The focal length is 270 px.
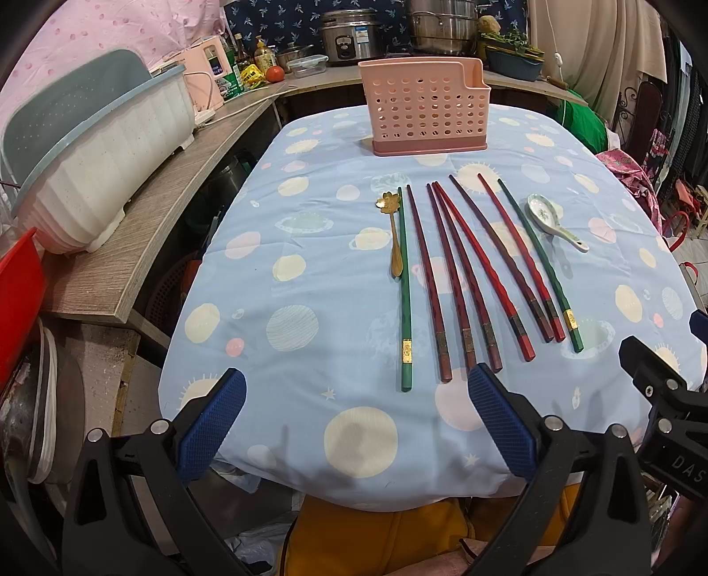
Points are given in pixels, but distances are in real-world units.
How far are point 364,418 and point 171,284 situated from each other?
64.0cm

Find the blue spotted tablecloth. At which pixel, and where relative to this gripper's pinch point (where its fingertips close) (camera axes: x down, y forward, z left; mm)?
(310, 310), offset (-14, 109, 39)

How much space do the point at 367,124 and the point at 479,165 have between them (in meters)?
0.250

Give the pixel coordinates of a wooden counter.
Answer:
[133, 239]

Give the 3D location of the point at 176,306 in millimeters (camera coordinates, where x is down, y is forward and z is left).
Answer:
(48, 578, 449)

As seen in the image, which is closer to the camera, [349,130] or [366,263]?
[366,263]

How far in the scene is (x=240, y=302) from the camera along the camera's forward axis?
0.846 feet

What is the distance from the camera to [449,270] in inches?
9.40

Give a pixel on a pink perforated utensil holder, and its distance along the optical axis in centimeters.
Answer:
[425,111], 31.4 centimeters

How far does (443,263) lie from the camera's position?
246mm

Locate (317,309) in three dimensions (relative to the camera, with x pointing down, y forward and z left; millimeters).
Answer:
(20, 239, 33)

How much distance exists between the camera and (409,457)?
0.158 m

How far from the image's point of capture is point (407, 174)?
335 mm

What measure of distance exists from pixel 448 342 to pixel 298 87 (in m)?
0.839

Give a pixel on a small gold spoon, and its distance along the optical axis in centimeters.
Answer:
(394, 235), 27.6 centimeters

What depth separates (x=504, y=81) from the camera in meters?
0.589

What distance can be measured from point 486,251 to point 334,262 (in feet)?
0.500

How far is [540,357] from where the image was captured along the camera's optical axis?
6.96 inches

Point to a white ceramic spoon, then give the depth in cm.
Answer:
(553,219), 24.9 cm

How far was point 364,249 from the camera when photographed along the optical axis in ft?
0.891

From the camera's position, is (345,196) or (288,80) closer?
(345,196)

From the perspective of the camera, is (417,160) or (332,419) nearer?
(332,419)
